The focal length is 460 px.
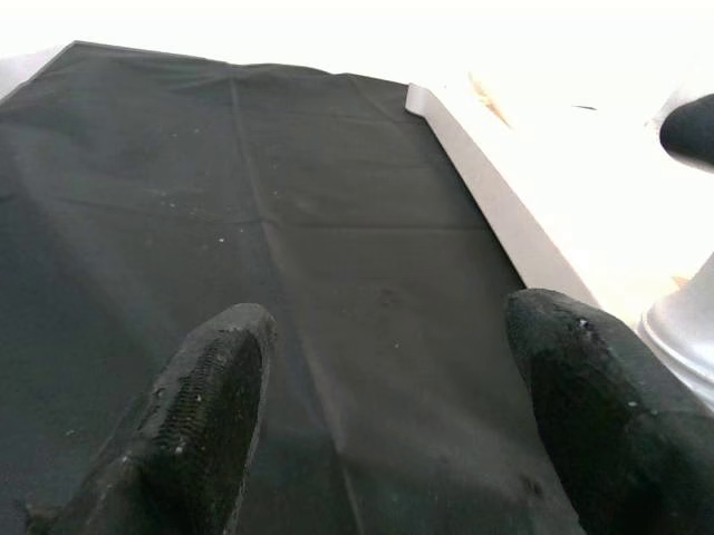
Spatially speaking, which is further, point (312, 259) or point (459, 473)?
point (312, 259)

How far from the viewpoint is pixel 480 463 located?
184 mm

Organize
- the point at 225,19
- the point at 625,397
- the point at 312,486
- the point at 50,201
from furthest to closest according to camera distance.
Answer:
the point at 225,19 → the point at 50,201 → the point at 312,486 → the point at 625,397

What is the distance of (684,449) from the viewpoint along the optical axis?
0.054 m

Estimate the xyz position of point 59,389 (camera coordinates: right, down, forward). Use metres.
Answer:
(-0.118, 0.048, 0.178)

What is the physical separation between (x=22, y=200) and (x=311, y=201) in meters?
0.176

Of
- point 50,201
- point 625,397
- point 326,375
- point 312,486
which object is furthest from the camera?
point 50,201

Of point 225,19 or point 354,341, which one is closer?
point 354,341

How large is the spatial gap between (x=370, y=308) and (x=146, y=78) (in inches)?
15.62

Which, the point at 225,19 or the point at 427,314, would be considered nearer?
the point at 427,314

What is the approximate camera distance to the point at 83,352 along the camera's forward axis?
193mm

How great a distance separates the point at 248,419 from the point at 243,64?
63.2 cm

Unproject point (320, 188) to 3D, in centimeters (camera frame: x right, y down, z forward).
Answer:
(-3.0, -6.1, 35.0)

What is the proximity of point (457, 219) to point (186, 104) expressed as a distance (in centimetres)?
29.1

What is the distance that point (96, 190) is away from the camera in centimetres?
29.3

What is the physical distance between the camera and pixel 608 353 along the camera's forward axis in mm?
67

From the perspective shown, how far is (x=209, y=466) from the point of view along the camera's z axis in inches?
2.50

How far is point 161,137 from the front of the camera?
1.233 feet

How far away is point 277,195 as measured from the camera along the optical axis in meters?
0.331

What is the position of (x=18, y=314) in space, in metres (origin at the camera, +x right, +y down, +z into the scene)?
(-0.152, 0.021, 0.202)

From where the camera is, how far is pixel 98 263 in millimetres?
239

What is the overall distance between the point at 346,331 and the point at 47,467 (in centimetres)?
13.1

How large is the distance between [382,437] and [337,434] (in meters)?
0.019
